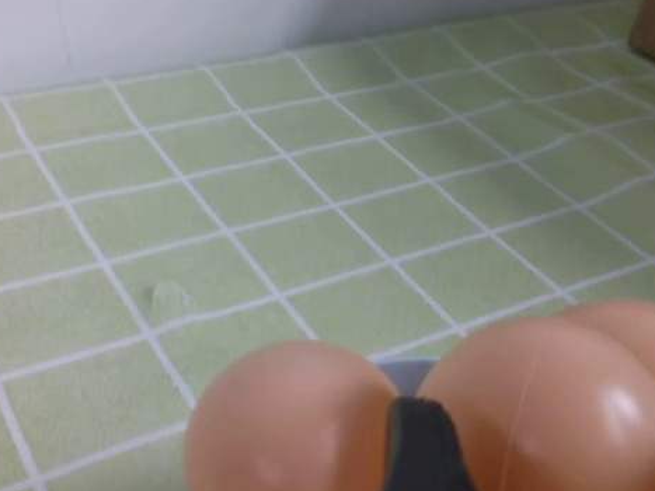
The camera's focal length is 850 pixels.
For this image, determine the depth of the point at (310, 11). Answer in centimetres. ~50.1 centimeters
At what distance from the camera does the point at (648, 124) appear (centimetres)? ~48.9 centimeters
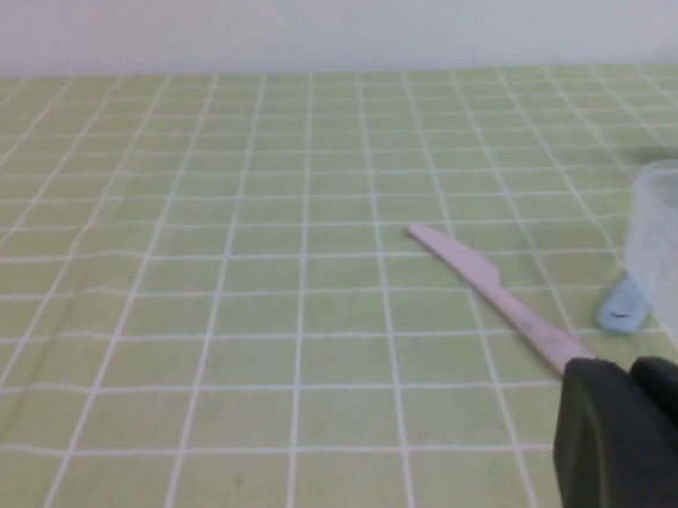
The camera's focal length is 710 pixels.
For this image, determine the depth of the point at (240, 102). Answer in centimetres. ~69.8 centimeters
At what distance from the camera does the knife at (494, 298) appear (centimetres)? ~40.3 centimeters
